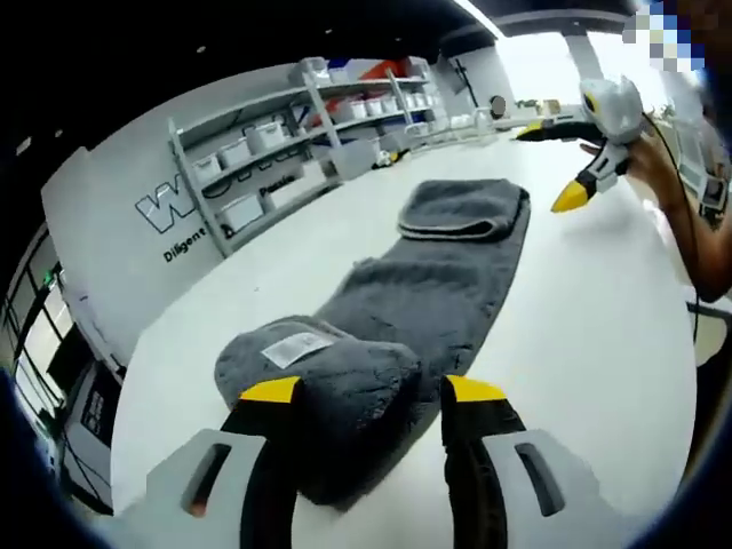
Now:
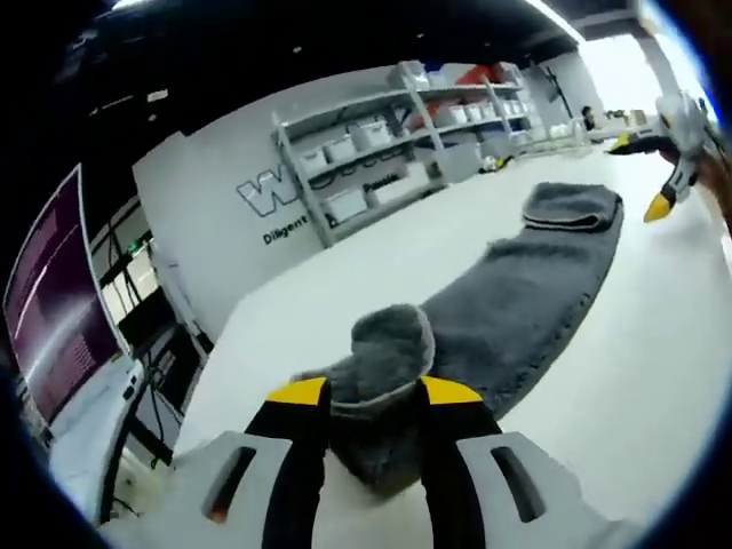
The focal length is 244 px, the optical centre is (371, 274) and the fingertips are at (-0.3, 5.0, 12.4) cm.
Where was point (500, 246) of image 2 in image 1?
[362, 270]
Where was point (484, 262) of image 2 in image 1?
[342, 293]
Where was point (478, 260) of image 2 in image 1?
[337, 289]
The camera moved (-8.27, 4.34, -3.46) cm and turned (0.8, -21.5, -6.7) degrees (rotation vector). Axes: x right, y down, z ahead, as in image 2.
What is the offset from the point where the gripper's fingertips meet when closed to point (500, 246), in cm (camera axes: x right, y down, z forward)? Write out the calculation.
Same point in image 1: (362, 270)
Lens distortion: too large to triangulate
Estimated depth ≈ 30.1 cm
Right of the camera ≈ 17.8 cm
Down from the camera ≈ -3.9 cm
Offset = (right, down, depth) − fingertips = (17.8, -3.9, 30.1) − (-0.3, 5.0, 12.4) = (18.1, -8.9, 17.7) cm
Would the fingertips close on that exact spot? no
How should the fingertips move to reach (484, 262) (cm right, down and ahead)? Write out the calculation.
Same point in image 1: (342, 293)
Lens distortion: too large to triangulate
Estimated depth ≈ 30.2 cm
Right of the camera ≈ 15.2 cm
Down from the camera ≈ -1.6 cm
Offset = (right, down, depth) − fingertips = (15.2, -1.6, 30.2) − (-0.3, 5.0, 12.4) = (15.5, -6.6, 17.8) cm
Would the fingertips close on that exact spot? no
